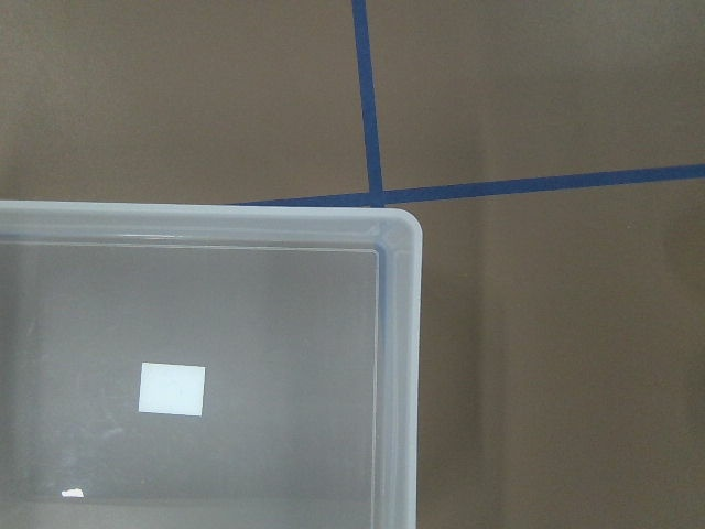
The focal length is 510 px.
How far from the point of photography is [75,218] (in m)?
0.301

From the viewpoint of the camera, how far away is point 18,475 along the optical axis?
35.8 centimetres

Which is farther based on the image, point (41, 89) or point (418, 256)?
point (41, 89)

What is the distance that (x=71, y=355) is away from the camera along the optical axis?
1.187 ft

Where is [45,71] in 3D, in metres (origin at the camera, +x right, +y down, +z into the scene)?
(-0.222, -0.142, 0.368)

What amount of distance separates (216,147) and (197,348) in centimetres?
14.5

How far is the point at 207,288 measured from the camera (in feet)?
1.198

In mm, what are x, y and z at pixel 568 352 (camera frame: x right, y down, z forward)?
(157, 61, 372)

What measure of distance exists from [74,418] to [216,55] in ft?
0.911

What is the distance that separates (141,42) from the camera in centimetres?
37.0

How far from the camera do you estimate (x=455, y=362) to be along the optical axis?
1.213 feet

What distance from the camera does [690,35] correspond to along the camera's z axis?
0.380m

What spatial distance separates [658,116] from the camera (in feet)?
1.240

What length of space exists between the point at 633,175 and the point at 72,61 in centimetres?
41.8

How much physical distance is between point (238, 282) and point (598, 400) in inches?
10.78

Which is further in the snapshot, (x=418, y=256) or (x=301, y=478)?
(x=301, y=478)

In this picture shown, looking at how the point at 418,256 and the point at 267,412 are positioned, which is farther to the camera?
the point at 267,412

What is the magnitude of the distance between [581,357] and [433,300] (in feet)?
0.378

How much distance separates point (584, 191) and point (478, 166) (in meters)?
0.080

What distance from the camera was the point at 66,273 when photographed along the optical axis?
363mm

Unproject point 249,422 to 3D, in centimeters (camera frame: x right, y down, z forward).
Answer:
(-7.3, 11.0, 36.3)
